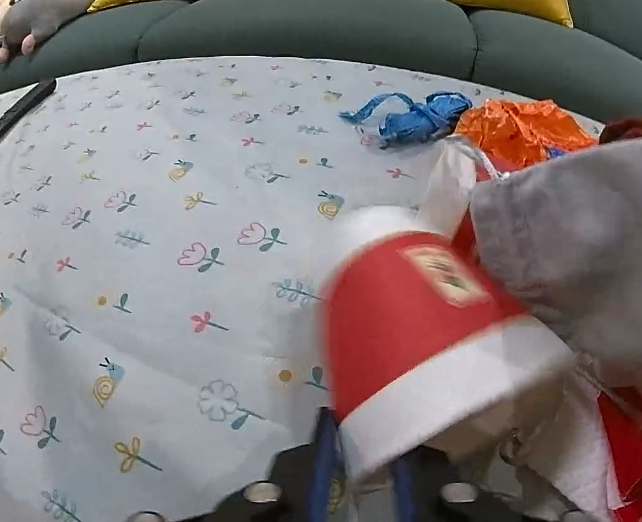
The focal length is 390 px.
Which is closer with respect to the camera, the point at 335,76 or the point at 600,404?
the point at 600,404

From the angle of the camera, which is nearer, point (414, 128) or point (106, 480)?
point (106, 480)

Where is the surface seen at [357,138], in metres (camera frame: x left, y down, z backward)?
(-0.023, -0.082, -0.251)

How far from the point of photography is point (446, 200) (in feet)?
0.488

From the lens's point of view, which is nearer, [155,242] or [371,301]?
[371,301]

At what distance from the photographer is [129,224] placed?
20.0 cm

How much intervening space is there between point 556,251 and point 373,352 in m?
0.062

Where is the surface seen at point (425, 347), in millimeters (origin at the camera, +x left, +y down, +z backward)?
(-27, 22, -99)

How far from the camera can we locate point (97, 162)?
24.6 centimetres

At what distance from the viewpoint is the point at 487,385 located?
0.292ft

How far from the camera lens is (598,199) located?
0.284 ft

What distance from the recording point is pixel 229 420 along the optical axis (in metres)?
0.131

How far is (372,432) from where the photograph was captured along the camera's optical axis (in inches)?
3.76

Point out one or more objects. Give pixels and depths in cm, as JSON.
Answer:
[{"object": "red paper cup", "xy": [409, 334], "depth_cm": 10.2}, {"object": "flowered tablecloth", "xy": [104, 297], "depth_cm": 16.8}]

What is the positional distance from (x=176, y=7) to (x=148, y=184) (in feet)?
2.887

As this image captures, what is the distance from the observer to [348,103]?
0.285m

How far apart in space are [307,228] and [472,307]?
4.19 inches

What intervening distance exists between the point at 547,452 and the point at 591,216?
84 mm
